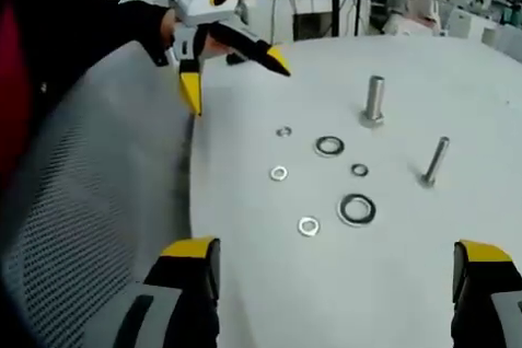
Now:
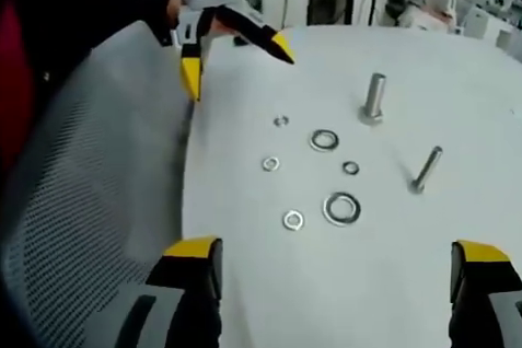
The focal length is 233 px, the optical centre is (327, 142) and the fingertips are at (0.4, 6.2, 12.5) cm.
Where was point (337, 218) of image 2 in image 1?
[353, 219]
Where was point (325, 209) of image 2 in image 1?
[340, 212]
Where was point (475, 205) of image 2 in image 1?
[486, 193]
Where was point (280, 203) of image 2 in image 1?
[292, 210]
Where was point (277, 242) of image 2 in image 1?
[293, 249]
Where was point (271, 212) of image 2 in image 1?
[285, 221]
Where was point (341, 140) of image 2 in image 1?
[346, 145]
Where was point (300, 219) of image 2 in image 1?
[315, 224]
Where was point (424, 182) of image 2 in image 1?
[434, 175]
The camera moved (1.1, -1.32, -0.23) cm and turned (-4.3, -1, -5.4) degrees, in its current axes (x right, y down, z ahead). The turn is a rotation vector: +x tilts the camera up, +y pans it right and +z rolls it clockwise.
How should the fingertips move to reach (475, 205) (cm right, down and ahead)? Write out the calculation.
Same point in image 1: (486, 193)
Lens distortion: too large to triangulate
Depth ≈ 21.8 cm
Right of the camera ≈ 16.8 cm
Down from the camera ≈ 7.2 cm
From the fingertips = (right, down, depth) - fingertips = (16.8, 7.2, 21.8) - (0.4, 6.2, 12.5) = (16.4, 1.0, 9.3) cm
Would the fingertips close on that exact spot? no
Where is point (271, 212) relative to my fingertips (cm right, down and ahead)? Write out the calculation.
Same point in image 1: (285, 221)
Lens distortion: small
Corrected for the turn = (285, 221) rotated by (4.3, 1, 5.4) degrees = (284, 198)
Parallax in y = 198 - 212 = -14 px
Pixels from centre = 198 - 142 = 56 px
Depth = (focal length * move down - pixels from centre * move ahead) / parallax = (233 * (-1.32) - 56 * (-0.23)) / (-14) = (-307.56 - (-12.88)) / (-14) = -294.68 / (-14) = 21.0 cm
Right of the camera ≈ -5.3 cm
Down from the camera ≈ 6.8 cm
From the fingertips = (right, down, depth) - fingertips = (-5.3, 6.8, 21.0) - (0.4, 6.2, 12.5) = (-5.7, 0.6, 8.5) cm
Would the fingertips close on that exact spot? no
